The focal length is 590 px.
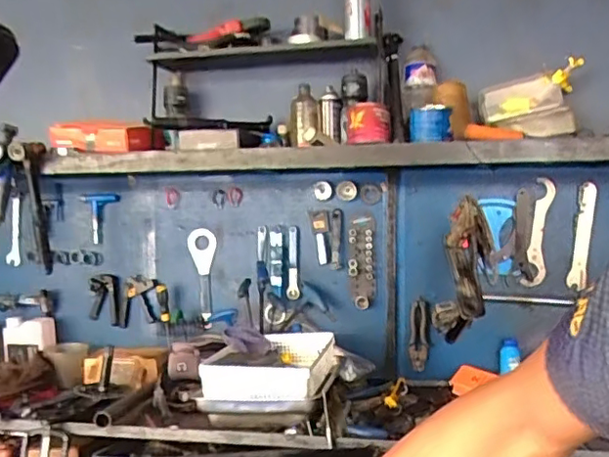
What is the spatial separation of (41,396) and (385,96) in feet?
3.742

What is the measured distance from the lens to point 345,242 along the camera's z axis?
1542 millimetres

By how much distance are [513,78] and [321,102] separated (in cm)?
49.1

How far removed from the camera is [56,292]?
169.8 cm

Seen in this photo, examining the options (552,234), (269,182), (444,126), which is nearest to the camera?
(444,126)

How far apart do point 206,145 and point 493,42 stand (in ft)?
2.526

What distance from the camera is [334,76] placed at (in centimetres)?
150.3

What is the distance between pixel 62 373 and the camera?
162.1 cm

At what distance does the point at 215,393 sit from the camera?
119.1 cm

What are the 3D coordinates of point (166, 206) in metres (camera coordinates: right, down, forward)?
(-0.392, -0.061, 1.694)

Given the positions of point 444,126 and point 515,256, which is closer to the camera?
point 444,126

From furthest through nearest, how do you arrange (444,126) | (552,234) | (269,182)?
(269,182), (552,234), (444,126)

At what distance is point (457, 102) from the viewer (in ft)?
4.453

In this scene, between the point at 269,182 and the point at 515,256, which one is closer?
the point at 515,256

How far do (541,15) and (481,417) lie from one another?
1.359m

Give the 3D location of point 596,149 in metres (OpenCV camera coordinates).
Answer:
(0.613, -0.166, 1.208)

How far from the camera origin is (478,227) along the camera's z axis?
1.221 m

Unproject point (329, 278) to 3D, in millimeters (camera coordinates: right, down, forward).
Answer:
(68, 132, 1548)

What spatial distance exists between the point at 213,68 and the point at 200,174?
0.285 meters

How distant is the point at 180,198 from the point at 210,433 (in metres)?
0.710

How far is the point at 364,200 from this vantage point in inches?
60.54

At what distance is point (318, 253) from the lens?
5.123 ft
